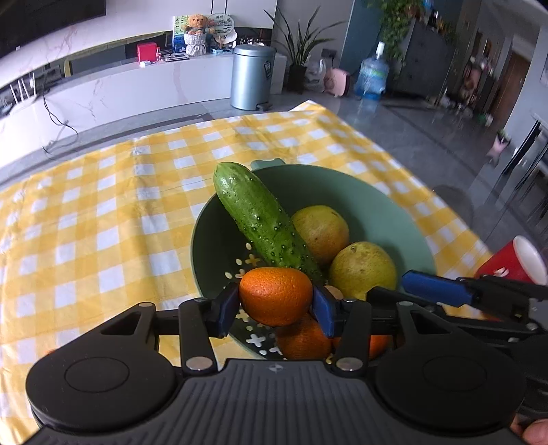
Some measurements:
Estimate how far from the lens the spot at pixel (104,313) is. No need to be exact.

Depth: 193 mm.

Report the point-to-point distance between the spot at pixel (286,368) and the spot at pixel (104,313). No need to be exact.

It comes to 217 mm.

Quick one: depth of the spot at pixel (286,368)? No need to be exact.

Somewhere near 59 mm.

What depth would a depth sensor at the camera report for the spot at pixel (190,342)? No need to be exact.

71 mm, roughly.

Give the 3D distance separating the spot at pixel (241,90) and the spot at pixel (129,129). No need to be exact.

I get 688 mm.

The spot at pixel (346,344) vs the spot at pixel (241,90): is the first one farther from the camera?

no

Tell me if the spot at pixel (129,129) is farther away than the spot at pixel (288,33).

no

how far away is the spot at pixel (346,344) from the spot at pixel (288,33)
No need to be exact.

About 2107 mm apart.

